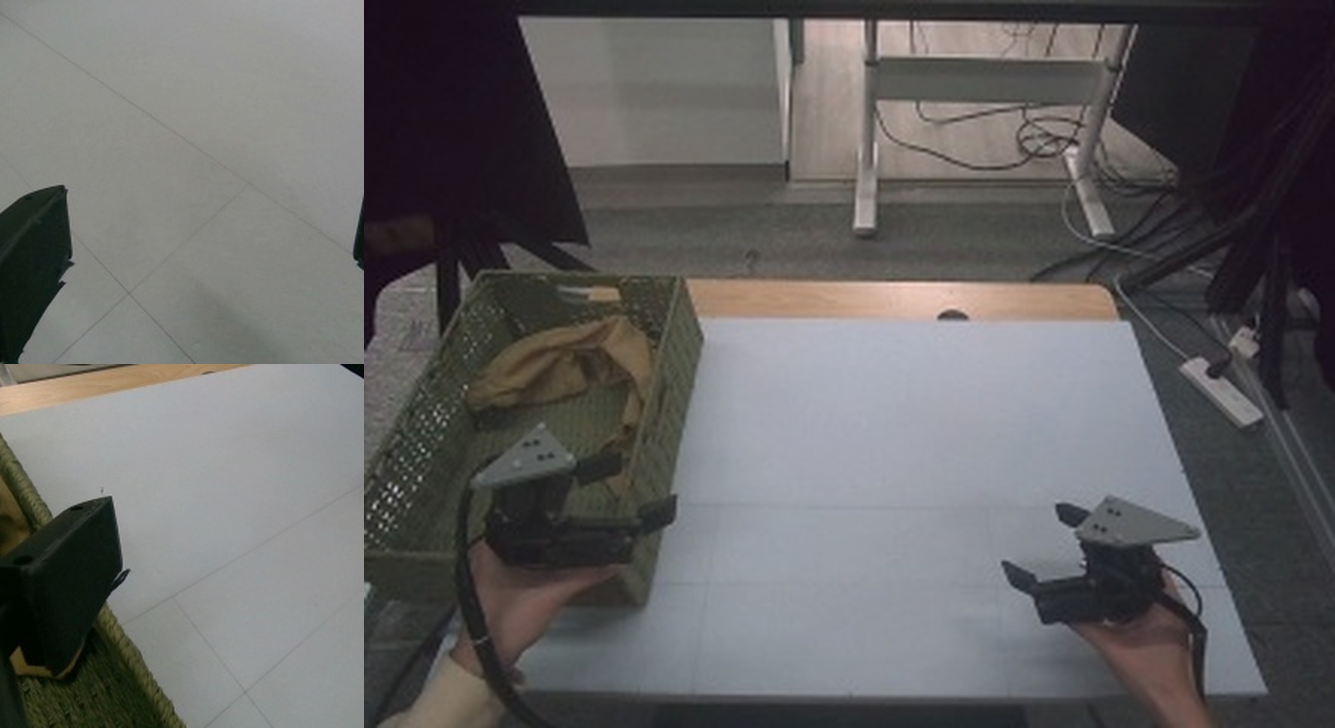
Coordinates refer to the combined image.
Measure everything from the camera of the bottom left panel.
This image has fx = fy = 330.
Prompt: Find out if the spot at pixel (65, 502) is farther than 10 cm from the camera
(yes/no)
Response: Yes.

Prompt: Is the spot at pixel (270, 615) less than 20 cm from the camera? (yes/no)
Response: No.

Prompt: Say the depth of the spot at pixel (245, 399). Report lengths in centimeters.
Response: 47.6 cm from the camera.

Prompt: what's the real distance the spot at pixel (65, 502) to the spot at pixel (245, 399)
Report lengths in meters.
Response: It comes to 0.305 m.

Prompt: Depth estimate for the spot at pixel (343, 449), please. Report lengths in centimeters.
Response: It's about 42.3 cm away.

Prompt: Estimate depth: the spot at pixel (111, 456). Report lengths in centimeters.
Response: 37.5 cm, roughly.

